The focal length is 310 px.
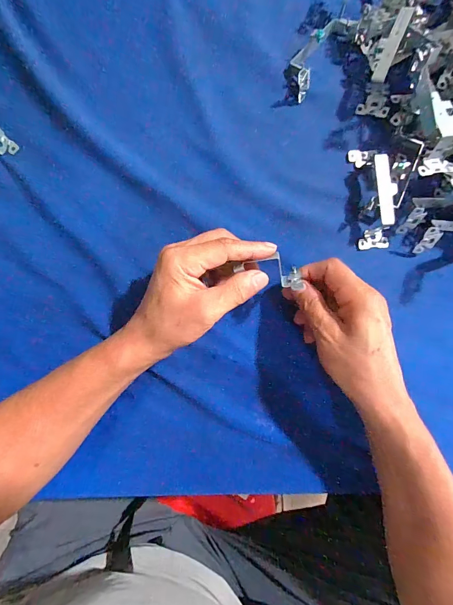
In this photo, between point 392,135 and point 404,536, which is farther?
point 392,135

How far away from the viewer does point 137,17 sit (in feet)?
1.098

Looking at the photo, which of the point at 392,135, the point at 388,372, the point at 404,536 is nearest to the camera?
the point at 388,372

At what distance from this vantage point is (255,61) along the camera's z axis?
33.5 cm

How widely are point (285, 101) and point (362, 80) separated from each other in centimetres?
8.6

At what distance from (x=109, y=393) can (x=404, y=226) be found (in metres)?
0.325

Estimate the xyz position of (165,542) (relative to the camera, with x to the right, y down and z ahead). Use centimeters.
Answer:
(-7.6, 29.6, 38.8)

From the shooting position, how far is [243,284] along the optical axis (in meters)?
0.260

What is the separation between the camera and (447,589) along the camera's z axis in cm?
25.0

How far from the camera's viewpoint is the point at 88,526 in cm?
39.9

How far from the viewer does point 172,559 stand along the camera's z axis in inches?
14.71

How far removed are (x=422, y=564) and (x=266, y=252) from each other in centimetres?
29.4

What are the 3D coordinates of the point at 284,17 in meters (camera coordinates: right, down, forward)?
(0.062, -0.307, 0.338)

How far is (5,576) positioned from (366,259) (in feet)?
1.788

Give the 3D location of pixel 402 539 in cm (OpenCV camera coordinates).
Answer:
(15.5, 20.9, 27.7)

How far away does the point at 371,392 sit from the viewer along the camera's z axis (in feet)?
0.819

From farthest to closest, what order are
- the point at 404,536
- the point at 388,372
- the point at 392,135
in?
the point at 392,135 > the point at 404,536 > the point at 388,372

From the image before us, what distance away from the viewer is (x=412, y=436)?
0.820 ft

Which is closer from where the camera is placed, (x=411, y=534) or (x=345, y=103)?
(x=411, y=534)

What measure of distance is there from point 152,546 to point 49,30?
0.585 meters

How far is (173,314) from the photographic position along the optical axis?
249 mm

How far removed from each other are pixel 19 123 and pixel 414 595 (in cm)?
58.0

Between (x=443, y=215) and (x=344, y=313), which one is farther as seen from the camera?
(x=443, y=215)
